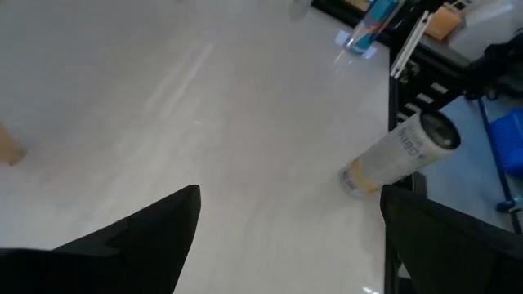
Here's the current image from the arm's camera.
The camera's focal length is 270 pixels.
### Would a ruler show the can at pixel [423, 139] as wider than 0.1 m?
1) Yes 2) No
2) No

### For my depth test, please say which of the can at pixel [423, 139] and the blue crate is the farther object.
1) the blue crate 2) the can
1) the blue crate

